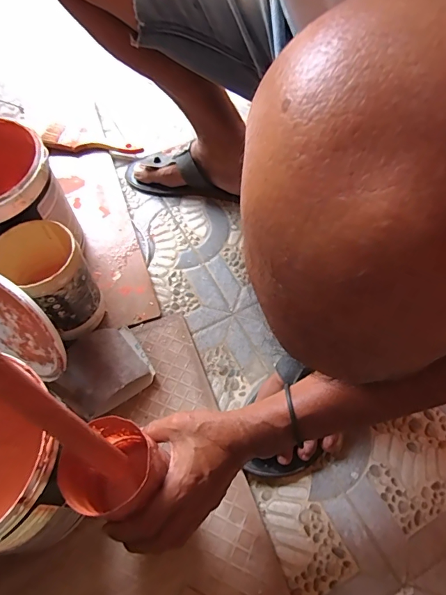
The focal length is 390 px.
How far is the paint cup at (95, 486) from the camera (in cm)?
37.7
